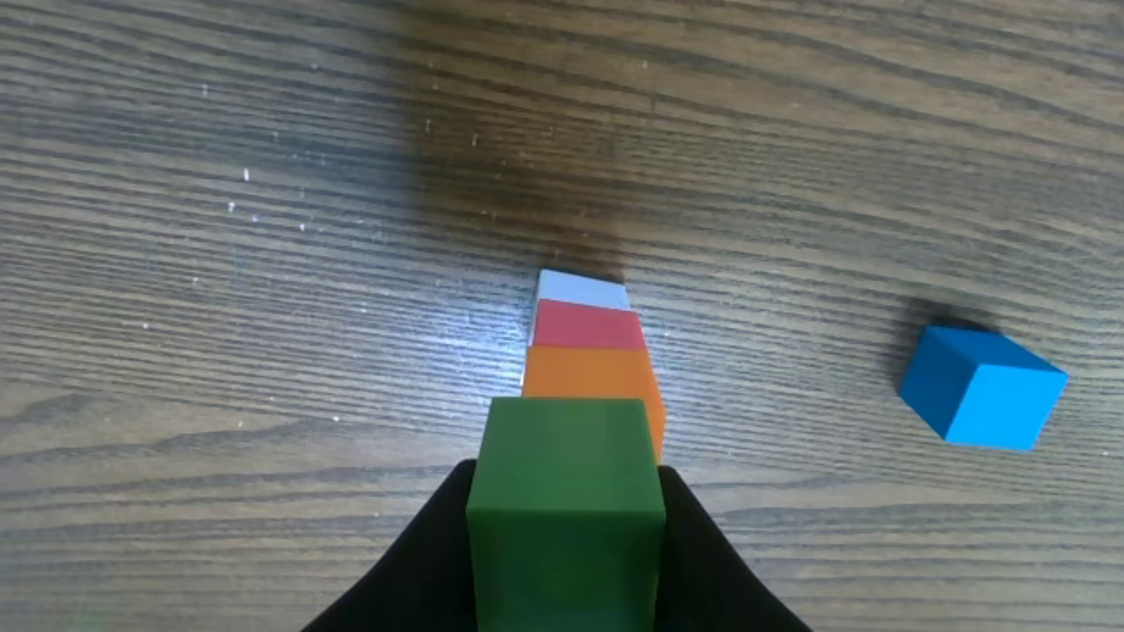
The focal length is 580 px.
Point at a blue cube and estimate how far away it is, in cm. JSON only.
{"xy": [980, 387], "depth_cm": 15.7}
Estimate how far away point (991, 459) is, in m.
0.197
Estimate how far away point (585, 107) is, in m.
0.154
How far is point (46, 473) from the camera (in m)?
0.202
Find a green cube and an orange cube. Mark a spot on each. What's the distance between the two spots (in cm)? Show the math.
Green cube: pixel (564, 499), depth ≈ 7.6 cm
Orange cube: pixel (610, 374), depth ≈ 11.7 cm
Difference across the image ≈ 1.6 cm
Depth difference = 11.7 − 7.6 = 4.1 cm
Straight-line distance = √(difference across the image² + depth difference²) = √(1.6² + 4.1²) = 4.4 cm
